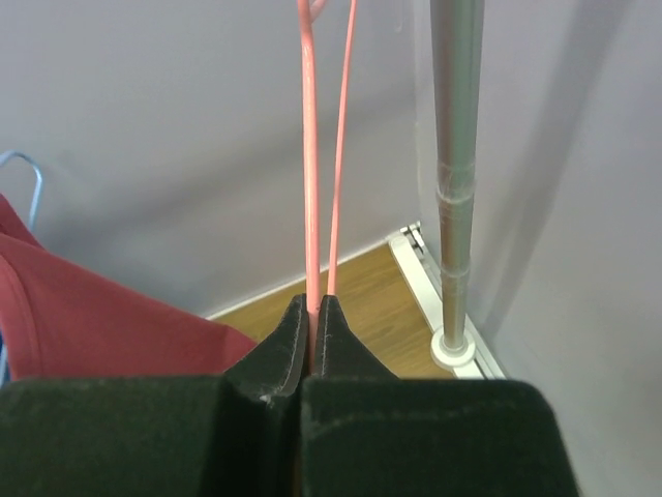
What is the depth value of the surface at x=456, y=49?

That's 0.157m.

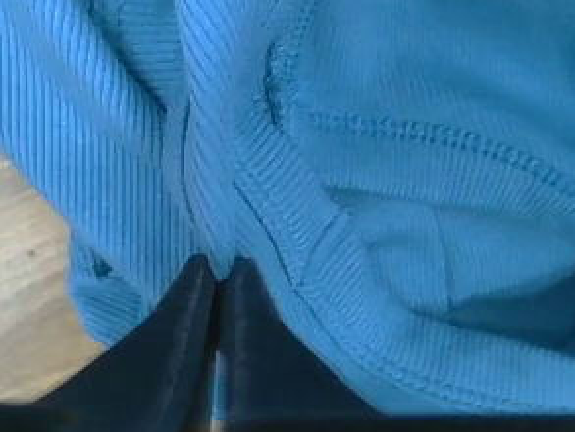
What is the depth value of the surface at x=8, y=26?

That's 0.141m.

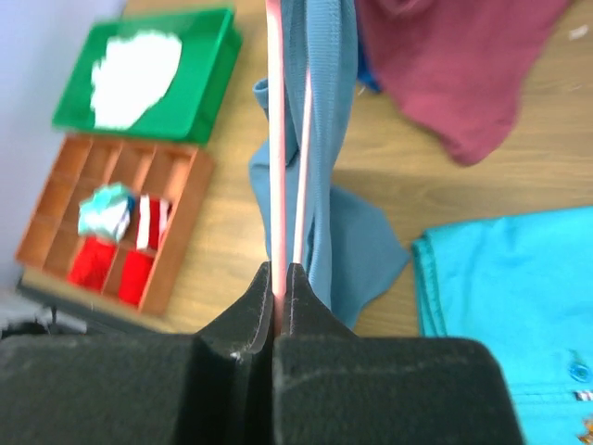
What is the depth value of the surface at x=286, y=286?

That's 0.116m.

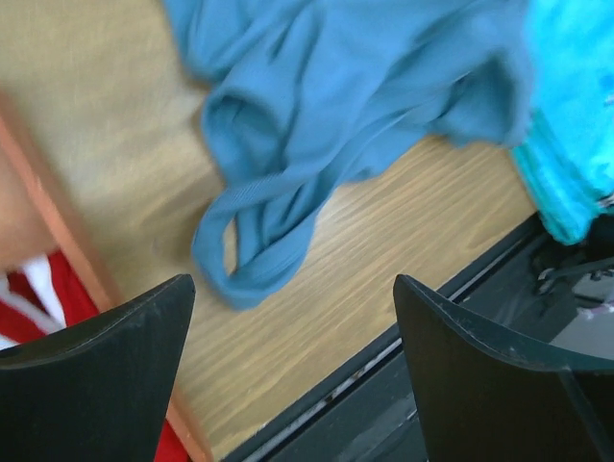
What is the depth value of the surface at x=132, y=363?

That's 0.099m.

